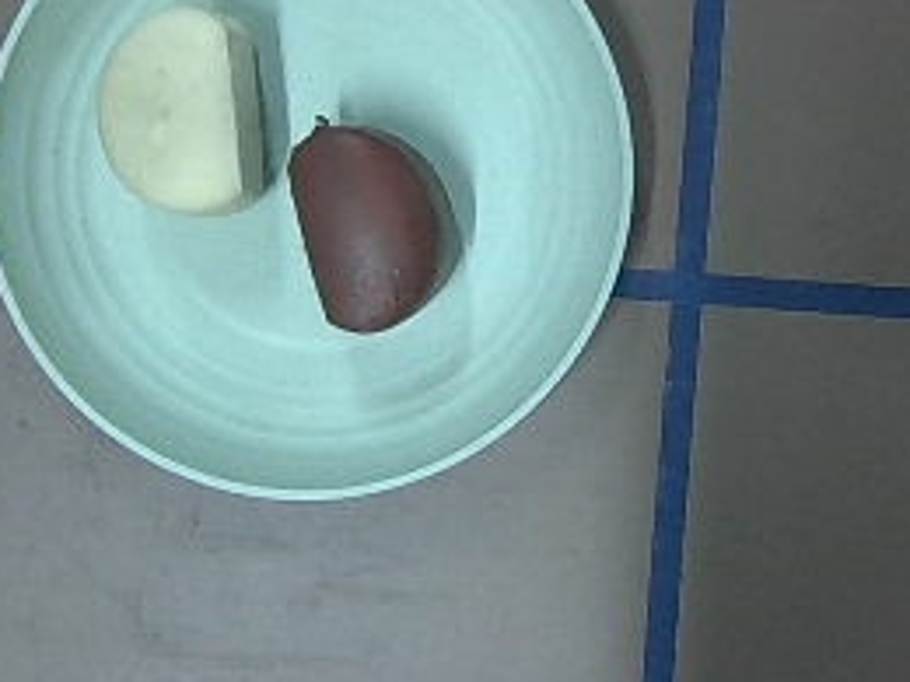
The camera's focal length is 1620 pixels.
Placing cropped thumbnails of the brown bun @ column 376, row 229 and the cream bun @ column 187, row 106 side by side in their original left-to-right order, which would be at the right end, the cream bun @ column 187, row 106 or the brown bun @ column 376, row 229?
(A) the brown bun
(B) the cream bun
A
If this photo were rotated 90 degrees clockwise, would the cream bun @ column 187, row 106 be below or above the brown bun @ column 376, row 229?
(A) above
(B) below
A
